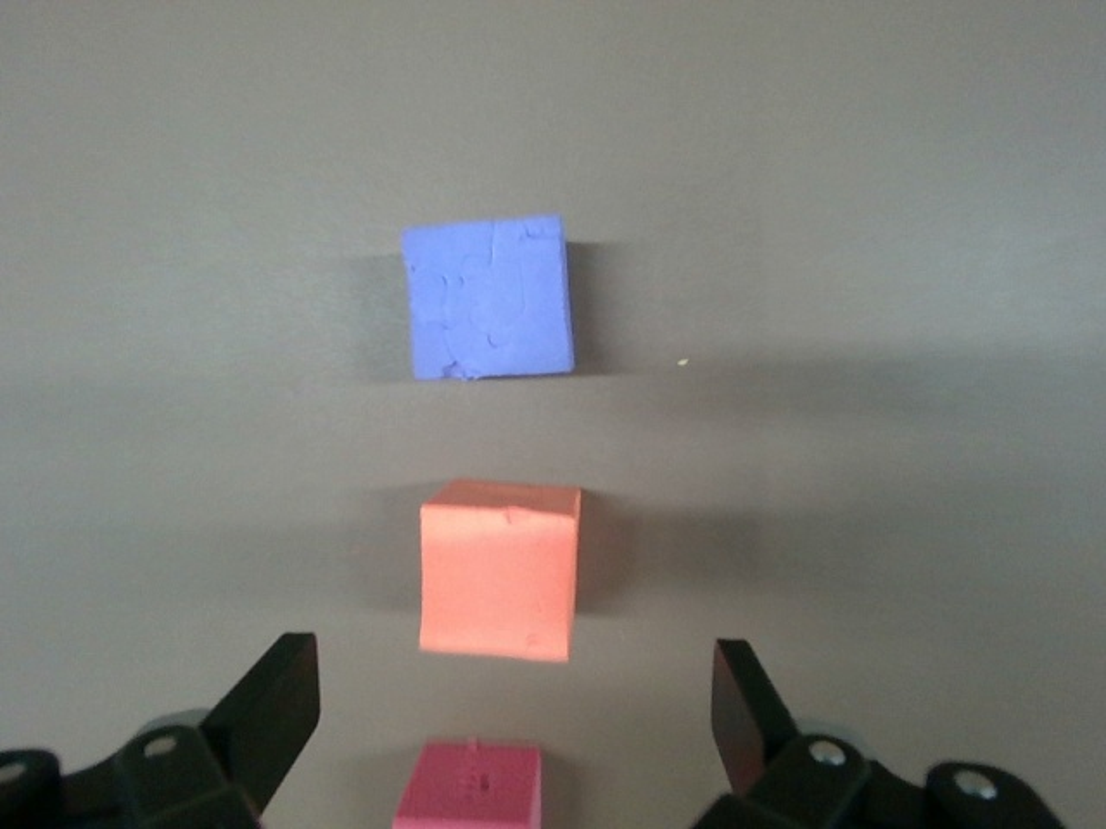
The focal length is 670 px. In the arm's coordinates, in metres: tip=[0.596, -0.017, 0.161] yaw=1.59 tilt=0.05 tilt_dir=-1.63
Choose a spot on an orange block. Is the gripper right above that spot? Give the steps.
Orange block: at (500, 569)
Going straight down, the gripper lands at: (544, 558)
Error right in the image ≈ -0.018 m
Error up in the image ≈ -0.005 m
Image right, in the arm's axes = (cos(yaw), sin(yaw)) = (cos(1.59), sin(1.59)) = (-0.019, 1.000)
Image up, in the arm's axes = (-sin(yaw), cos(yaw)) = (-1.000, -0.019)
Move = error right · image right + error up · image up = -0.018 · (-0.019, 1.000) + (-0.005) · (-1.000, -0.019) = (0.005, -0.018) m
New position = tip + move = (0.596, -0.017) + (0.005, -0.018) = (0.601, -0.035) m
Length of the move = √(0.005² + (-0.018)²) = 0.019 m
Lined up (within 0.02 m)? 0.019 < 0.02, so yes
